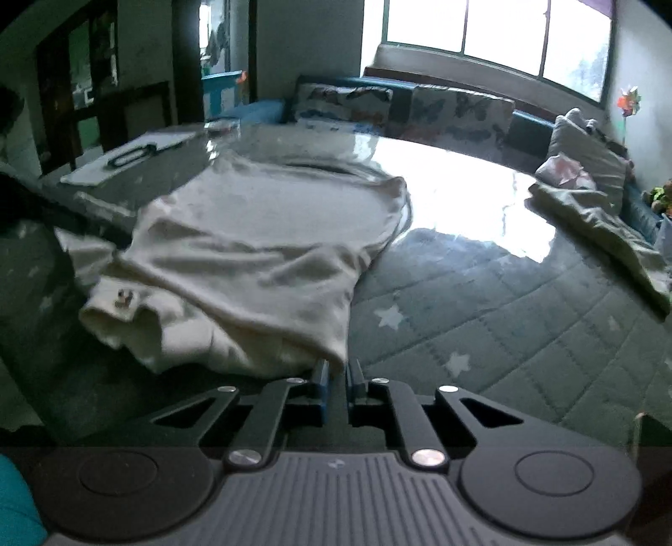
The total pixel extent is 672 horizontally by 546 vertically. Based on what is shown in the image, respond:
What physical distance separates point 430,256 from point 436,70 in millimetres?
2483

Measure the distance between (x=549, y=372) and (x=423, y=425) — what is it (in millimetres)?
183

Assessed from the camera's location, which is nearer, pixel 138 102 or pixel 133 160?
pixel 133 160

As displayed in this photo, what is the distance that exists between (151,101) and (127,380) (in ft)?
10.09

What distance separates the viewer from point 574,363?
0.19m

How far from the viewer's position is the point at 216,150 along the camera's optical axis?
517mm

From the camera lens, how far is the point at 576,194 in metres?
0.39

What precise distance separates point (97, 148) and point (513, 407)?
4657 millimetres

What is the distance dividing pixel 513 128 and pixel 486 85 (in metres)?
0.78

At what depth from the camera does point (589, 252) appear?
324 millimetres

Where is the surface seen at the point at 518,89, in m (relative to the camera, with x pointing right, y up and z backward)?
(1.456, 1.615, -1.778)

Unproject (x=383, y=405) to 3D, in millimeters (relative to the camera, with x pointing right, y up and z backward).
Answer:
(15, -36, -93)

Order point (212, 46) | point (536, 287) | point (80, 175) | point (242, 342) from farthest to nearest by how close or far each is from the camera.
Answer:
point (212, 46), point (80, 175), point (536, 287), point (242, 342)

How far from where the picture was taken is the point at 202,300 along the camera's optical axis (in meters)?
0.21

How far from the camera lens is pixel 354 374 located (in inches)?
4.51

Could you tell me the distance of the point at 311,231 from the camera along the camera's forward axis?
1.002 feet

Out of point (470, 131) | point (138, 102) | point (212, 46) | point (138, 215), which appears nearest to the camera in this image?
point (138, 215)

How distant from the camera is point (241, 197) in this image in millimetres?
361

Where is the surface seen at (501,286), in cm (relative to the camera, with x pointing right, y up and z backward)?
(15.2, 0.5, -25.8)

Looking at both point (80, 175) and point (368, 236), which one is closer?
point (368, 236)

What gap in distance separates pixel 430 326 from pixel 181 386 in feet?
0.58

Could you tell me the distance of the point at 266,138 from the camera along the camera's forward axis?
0.57m

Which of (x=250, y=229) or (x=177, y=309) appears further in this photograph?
(x=250, y=229)
